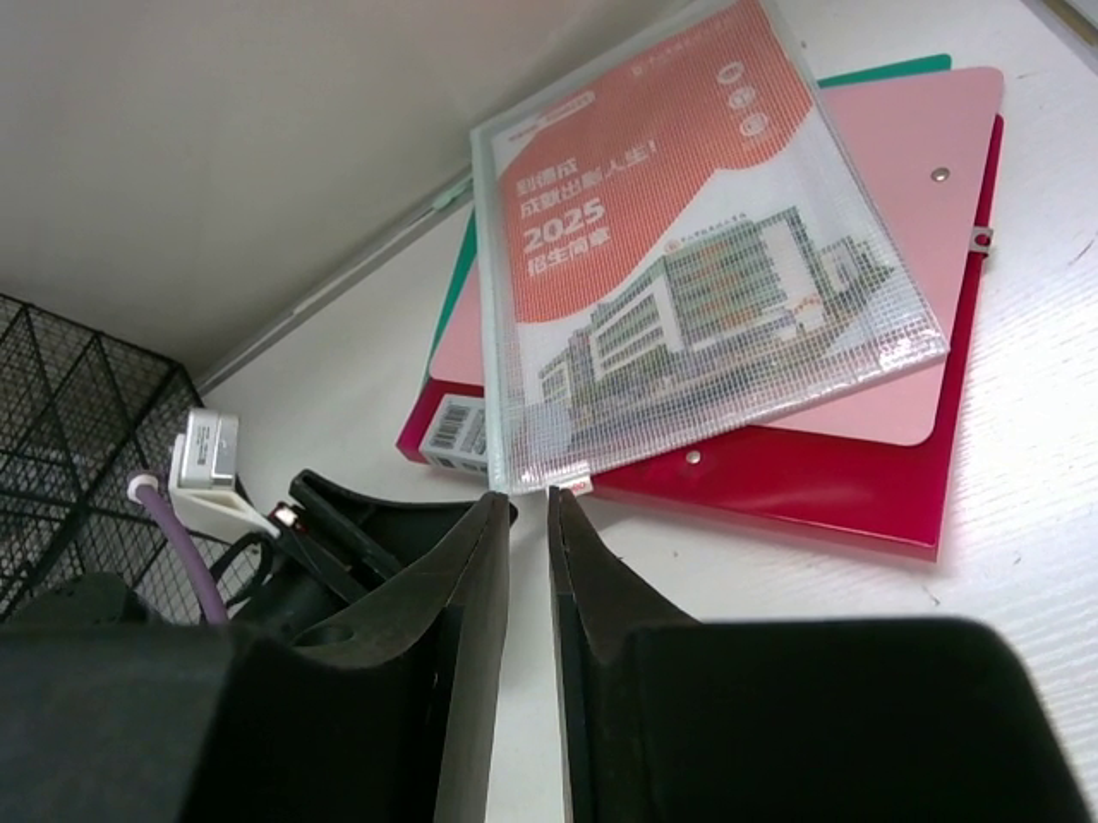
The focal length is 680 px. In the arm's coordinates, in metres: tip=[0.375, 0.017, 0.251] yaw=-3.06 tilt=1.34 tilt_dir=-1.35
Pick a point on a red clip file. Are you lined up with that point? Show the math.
Red clip file: pixel (824, 489)
Where the gripper would land, going straight down: (769, 606)
Error right in the picture ≈ 0.029 m
Error up in the picture ≈ 0.050 m
Picture right, in the arm's axes = (cos(yaw), sin(yaw)) = (cos(-3.06), sin(-3.06)) = (-0.997, -0.082)
Picture up, in the arm's axes = (-sin(yaw), cos(yaw)) = (0.082, -0.997)
Move = error right * picture right + error up * picture up = 0.029 * (-0.997, -0.082) + 0.050 * (0.082, -0.997) = (-0.025, -0.052) m
New position = tip + move = (0.375, 0.017) + (-0.025, -0.052) = (0.350, -0.035) m
Distance to move = sqrt((-0.025)^2 + (-0.052)^2) = 0.058 m
Lined up (within 0.02 m)? 0.058 >= 0.02, so no
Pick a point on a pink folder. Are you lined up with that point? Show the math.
Pink folder: pixel (927, 258)
Where the gripper would land, going straight down: (769, 606)
Error right in the picture ≈ 0.094 m
Error up in the picture ≈ 0.153 m
Picture right, in the arm's axes = (cos(yaw), sin(yaw)) = (cos(-3.06), sin(-3.06)) = (-0.997, -0.082)
Picture up, in the arm's axes = (-sin(yaw), cos(yaw)) = (0.082, -0.997)
Move = error right * picture right + error up * picture up = 0.094 * (-0.997, -0.082) + 0.153 * (0.082, -0.997) = (-0.081, -0.160) m
New position = tip + move = (0.375, 0.017) + (-0.081, -0.160) = (0.294, -0.143) m
Distance to move = sqrt((-0.081)^2 + (-0.160)^2) = 0.179 m
Lined up (within 0.02 m)? 0.179 >= 0.02, so no
